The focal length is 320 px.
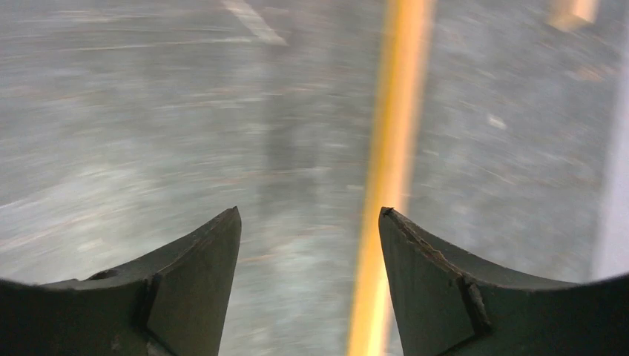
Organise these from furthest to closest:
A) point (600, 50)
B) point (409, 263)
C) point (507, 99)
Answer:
point (600, 50) > point (507, 99) > point (409, 263)

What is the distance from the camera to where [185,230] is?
22.7 cm

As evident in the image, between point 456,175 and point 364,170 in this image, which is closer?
point 364,170

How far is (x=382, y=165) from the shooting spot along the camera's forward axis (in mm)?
261

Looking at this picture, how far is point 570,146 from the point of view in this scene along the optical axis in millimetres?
310

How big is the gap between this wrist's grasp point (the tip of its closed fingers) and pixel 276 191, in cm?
9.5

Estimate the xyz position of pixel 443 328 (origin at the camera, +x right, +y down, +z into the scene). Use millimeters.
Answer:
(32, 36, 77)

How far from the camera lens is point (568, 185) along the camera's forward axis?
0.314 m

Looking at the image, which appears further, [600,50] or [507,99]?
[600,50]

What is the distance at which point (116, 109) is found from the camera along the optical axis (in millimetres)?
208

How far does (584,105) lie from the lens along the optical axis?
30.8 centimetres

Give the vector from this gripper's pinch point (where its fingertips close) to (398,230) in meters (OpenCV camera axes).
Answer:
(0.033, 0.002, -0.032)

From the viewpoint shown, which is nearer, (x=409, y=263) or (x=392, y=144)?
(x=409, y=263)

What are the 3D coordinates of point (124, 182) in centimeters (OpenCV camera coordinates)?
(-12.7, 0.2, 21.4)

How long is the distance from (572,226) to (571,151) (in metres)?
0.077

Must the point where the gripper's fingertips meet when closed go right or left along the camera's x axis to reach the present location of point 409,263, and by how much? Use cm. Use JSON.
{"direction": "right", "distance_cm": 3.3}

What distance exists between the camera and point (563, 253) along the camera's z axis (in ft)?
1.058

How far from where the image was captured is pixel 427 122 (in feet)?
0.876

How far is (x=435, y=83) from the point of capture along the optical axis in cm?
26.5

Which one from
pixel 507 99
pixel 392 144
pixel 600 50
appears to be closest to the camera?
pixel 392 144

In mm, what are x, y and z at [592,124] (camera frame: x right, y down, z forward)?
(276, -53, 313)

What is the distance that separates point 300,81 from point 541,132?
234 mm

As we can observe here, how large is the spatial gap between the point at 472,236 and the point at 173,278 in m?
0.281

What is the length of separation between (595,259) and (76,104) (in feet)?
1.598

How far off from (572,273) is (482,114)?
20.1cm

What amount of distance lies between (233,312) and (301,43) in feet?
0.680

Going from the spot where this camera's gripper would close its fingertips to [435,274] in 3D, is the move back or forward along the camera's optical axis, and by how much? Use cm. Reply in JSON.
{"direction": "back", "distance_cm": 6.7}
